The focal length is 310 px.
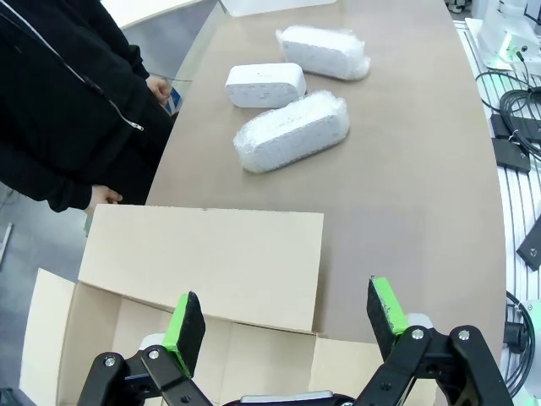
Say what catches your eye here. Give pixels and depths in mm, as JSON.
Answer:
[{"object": "wrapped clocks", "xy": [292, 131], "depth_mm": 417}]

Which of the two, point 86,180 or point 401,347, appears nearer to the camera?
point 401,347

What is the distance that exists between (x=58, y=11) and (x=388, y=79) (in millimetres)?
652

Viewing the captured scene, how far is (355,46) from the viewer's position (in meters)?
0.451

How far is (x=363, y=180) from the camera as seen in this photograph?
0.438 metres

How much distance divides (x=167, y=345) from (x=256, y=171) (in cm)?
38.6

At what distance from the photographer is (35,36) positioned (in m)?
0.372

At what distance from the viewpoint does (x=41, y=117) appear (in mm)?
477

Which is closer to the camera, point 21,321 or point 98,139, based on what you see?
point 98,139

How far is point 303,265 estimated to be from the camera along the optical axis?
0.298 metres

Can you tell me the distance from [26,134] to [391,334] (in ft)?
2.257

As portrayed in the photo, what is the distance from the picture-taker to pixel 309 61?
1.691ft

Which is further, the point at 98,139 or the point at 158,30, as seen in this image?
the point at 158,30

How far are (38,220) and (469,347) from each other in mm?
2848

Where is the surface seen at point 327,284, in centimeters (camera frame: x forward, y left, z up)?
(39.4, -7.7, -10.4)

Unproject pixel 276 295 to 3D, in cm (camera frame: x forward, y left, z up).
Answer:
(29.4, -0.7, -8.8)

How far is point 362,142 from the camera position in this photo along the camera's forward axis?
46.3 cm

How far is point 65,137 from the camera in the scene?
1.770ft
